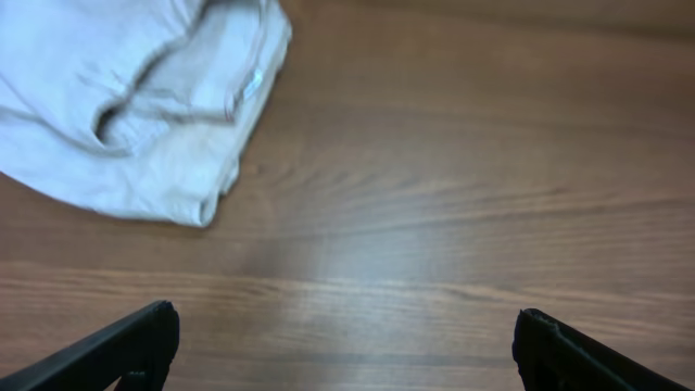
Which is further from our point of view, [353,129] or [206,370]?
[353,129]

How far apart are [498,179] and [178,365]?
15.65 inches

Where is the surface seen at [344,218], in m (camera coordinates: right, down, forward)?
(-0.004, 0.025, 0.390)

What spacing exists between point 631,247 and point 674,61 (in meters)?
0.308

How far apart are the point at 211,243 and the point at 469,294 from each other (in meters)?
0.280

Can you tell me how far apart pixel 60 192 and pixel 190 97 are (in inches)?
5.57

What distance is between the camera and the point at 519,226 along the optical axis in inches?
16.15

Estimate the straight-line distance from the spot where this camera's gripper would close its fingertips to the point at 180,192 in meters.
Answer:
0.264

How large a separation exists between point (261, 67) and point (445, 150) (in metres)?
0.233

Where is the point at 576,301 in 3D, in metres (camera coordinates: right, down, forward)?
(0.254, 0.118, 0.391)

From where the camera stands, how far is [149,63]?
1.080ft

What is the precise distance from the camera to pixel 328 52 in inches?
17.74

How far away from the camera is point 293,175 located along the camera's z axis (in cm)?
39.8

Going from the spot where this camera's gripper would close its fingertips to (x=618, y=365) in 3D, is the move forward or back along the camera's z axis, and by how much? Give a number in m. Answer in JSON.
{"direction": "back", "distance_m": 0.032}

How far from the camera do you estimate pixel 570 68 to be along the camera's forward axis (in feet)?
1.598

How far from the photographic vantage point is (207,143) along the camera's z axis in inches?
13.31

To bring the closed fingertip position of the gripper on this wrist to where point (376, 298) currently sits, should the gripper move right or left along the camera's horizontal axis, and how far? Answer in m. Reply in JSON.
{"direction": "right", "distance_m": 0.030}

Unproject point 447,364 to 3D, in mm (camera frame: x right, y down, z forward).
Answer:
(101, 171, 357)

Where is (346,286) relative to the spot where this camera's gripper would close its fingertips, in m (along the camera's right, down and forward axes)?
(-0.001, 0.060, 0.273)

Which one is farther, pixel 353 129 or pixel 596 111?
pixel 596 111

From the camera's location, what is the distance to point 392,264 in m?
0.381

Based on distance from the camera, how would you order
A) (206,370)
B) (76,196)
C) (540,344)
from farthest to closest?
(206,370)
(76,196)
(540,344)

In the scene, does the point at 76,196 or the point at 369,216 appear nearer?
the point at 76,196

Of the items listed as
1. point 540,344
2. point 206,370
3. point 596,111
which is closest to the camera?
point 540,344

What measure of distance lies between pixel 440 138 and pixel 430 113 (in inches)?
1.38

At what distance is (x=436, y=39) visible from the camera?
0.476m

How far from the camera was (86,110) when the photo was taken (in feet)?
0.996
